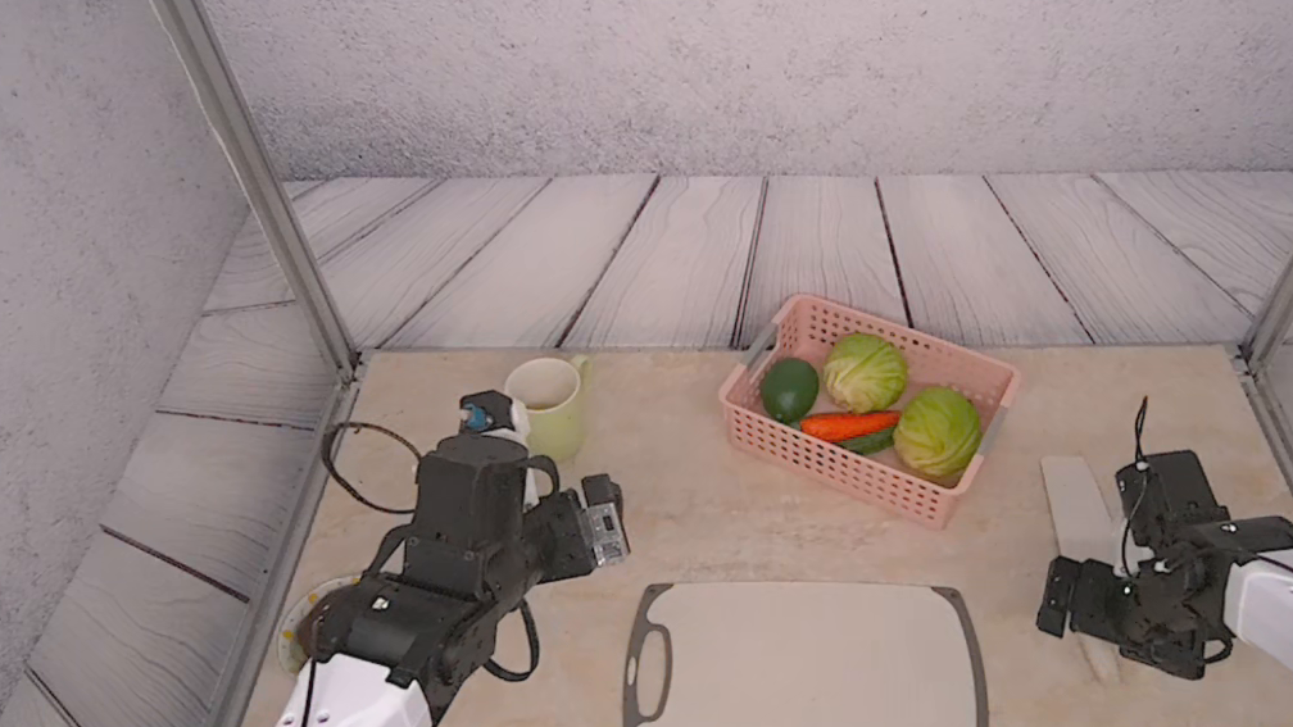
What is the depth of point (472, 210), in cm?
111.6
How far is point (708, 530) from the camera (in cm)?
107.3
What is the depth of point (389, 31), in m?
0.954
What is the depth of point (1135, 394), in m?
1.213
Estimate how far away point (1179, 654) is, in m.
0.796
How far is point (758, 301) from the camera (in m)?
1.215
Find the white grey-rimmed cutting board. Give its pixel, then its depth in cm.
(876, 680), 94.7 cm
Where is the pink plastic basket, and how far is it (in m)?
(801, 328), 1.216 m
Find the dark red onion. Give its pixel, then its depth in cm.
(309, 627), 91.9 cm
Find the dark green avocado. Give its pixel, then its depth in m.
(788, 391), 1.149 m
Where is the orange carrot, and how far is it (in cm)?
(828, 428), 112.8 cm
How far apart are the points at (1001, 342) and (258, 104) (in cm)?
90.9
